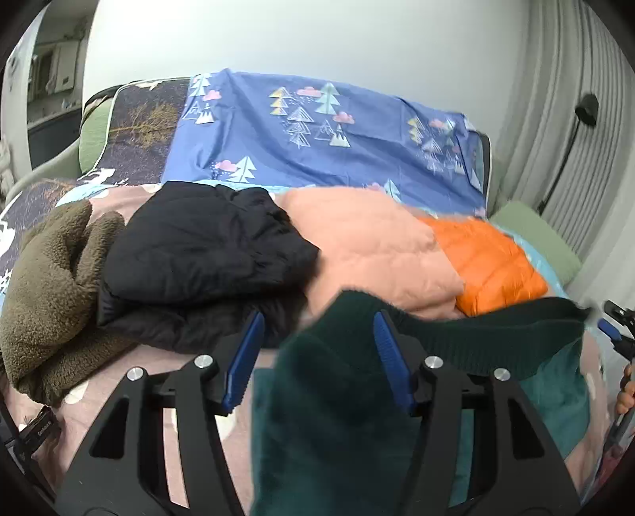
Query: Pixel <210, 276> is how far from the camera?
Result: 20.6 cm, roughly.
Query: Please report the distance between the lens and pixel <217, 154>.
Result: It's about 83.5 cm away.
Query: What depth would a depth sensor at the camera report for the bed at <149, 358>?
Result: The camera is 20.2 cm from the bed at <149, 358>.
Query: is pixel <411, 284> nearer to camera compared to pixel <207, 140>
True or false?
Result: true
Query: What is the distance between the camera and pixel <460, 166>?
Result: 94.6 cm.
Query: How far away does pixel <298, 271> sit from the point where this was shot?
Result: The camera is 24.5 cm from pixel <298, 271>.
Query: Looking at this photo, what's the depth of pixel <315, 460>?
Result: I'd say 12.9 cm.
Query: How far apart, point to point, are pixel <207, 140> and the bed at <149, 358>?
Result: It comes to 87.0 cm.
